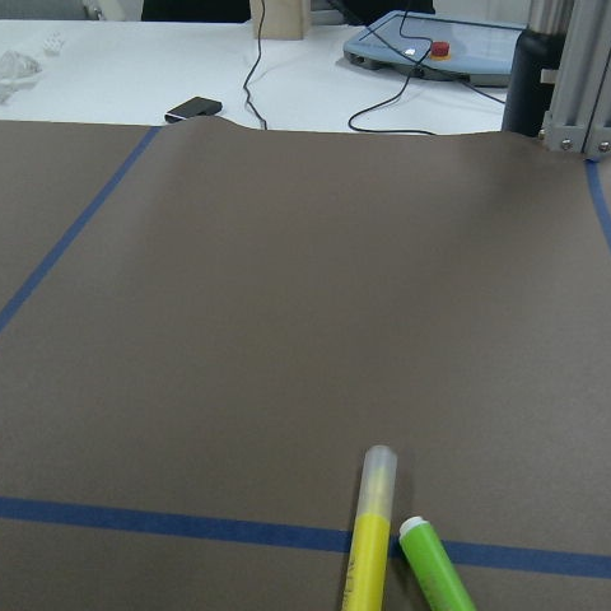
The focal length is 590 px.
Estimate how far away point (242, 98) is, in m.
0.90
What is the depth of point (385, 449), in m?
0.30
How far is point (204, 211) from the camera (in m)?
0.47
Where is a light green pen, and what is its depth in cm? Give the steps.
Location: (438, 560)
Edges: (416, 577), (449, 560)
Span in pixels = sqrt((449 - 416)**2 + (577 - 560)**2) = 37 px
True span ~ 1.5 cm
Distance = focal length * true span / span in pixels = 590 * 1.5 / 37 = 23.9 cm
